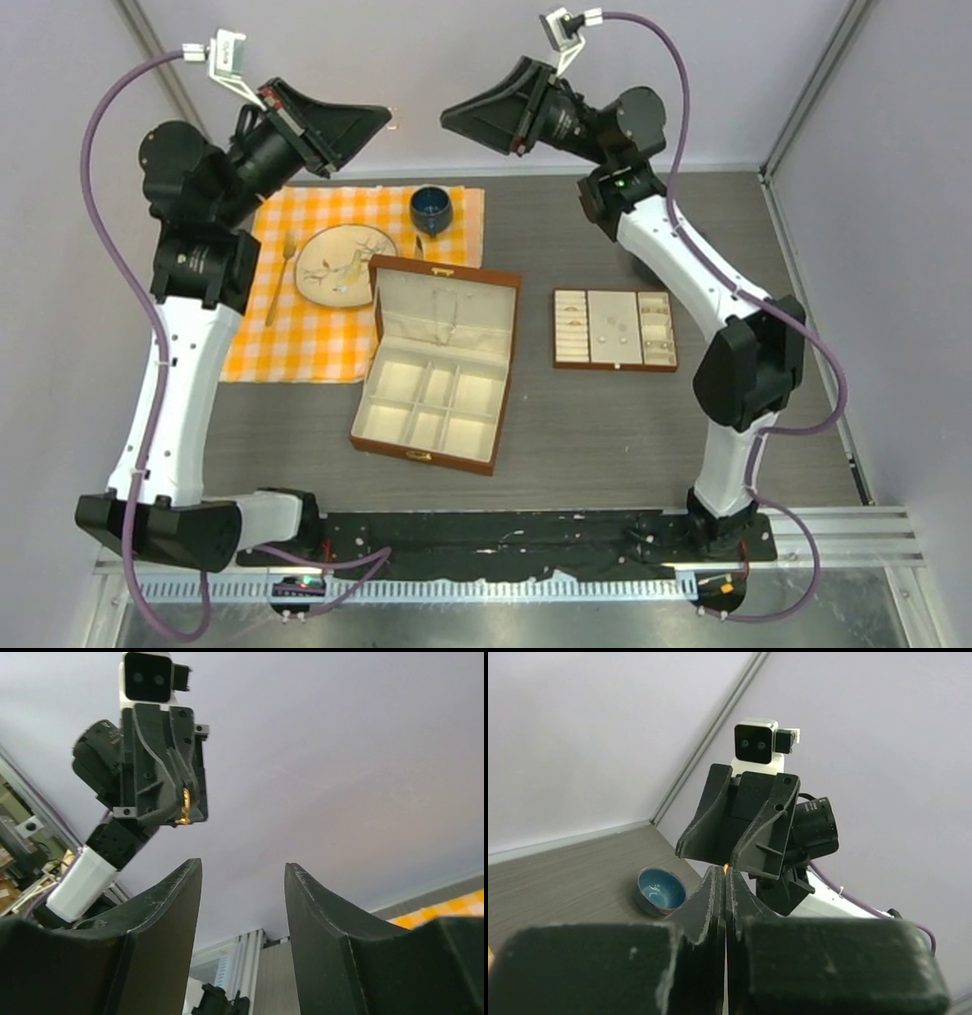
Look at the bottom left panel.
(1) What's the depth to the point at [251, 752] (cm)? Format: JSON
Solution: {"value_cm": 66.7}
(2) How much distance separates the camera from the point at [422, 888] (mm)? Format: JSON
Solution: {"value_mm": 708}
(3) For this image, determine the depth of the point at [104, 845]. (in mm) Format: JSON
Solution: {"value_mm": 384}
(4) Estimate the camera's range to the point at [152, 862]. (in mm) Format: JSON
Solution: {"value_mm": 844}
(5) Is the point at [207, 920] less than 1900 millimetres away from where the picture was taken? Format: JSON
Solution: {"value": true}
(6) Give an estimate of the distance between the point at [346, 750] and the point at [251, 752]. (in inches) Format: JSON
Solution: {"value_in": 7.7}
